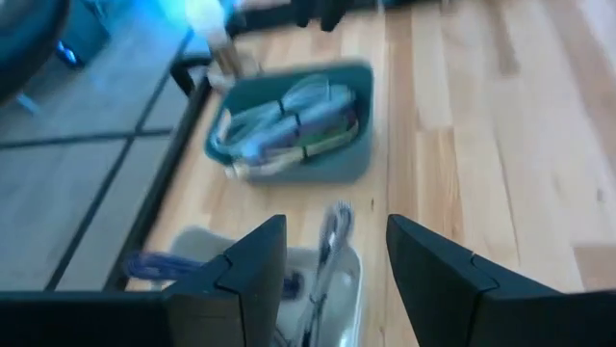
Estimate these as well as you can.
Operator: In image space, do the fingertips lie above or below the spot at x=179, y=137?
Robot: below
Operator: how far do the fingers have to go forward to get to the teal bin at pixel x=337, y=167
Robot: 224mm
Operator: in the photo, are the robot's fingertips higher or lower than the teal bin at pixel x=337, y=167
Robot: lower
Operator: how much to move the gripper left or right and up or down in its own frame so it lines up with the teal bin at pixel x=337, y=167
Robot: 18mm to the right; 50mm down
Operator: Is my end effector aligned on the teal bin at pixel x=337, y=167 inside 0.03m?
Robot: no
